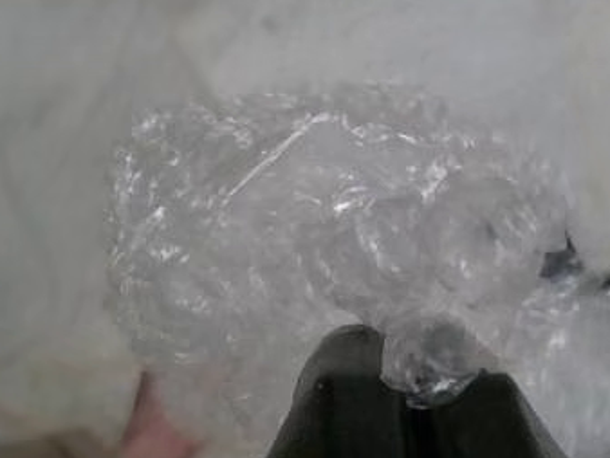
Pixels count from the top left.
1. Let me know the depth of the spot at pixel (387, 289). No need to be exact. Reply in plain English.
The distance between the camera and the spot at pixel (387, 289) comes out to 0.10 m.
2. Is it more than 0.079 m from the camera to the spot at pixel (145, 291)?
Yes.
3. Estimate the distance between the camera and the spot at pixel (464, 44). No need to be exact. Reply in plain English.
The photo places the spot at pixel (464, 44) at a depth of 0.65 m.
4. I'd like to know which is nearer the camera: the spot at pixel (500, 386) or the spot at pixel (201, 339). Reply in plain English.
Of the spot at pixel (500, 386) and the spot at pixel (201, 339), the camera is closer to the spot at pixel (500, 386).
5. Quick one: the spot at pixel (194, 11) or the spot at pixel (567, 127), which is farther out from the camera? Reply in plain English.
Of the spot at pixel (567, 127) and the spot at pixel (194, 11), the camera is farther from the spot at pixel (194, 11).
